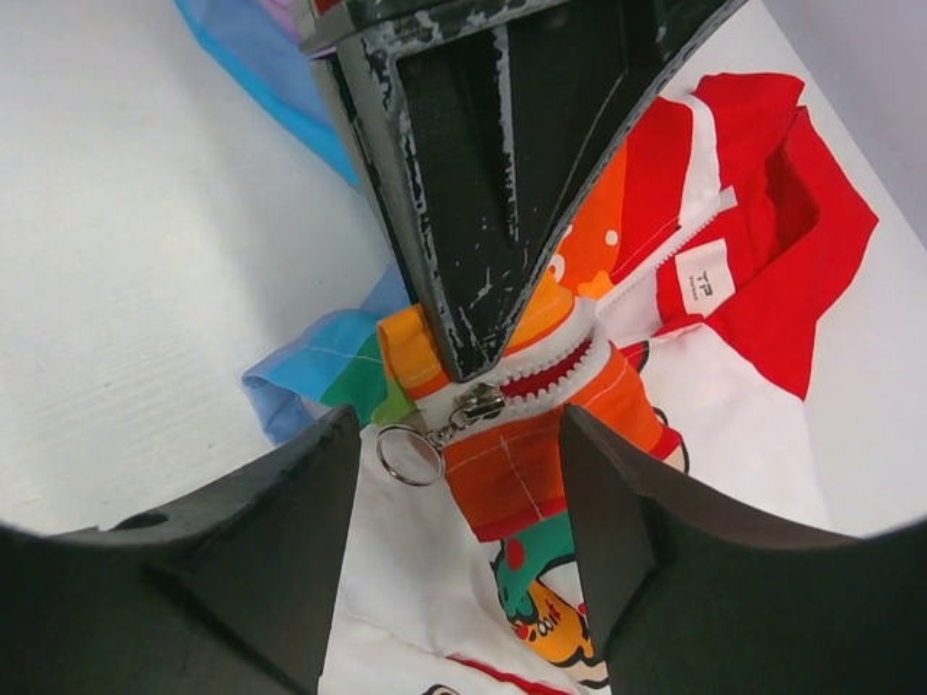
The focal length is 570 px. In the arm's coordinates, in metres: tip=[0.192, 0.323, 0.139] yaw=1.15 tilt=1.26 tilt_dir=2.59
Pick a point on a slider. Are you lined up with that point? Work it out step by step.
Slider: pixel (478, 401)
Spot straight below the gripper: (460, 418)
Offset right in the picture ≈ 0.002 m
Offset up in the picture ≈ 0.003 m
Picture right, in the arm's axes = (cos(yaw), sin(yaw)) = (cos(1.15), sin(1.15)) = (0.408, 0.913)
Picture up, in the arm's axes = (-sin(yaw), cos(yaw)) = (-0.913, 0.408)
Move = offset right × picture right + offset up × picture up = 0.002 × (0.408, 0.913) + 0.003 × (-0.913, 0.408) = (-0.002, 0.003) m
New position = tip + move = (0.192, 0.323) + (-0.002, 0.003) = (0.190, 0.326) m
Length of the move = √((-0.002)² + 0.003²) = 0.004 m
Lined up (within 0.02 m)? 0.004 < 0.02, so yes
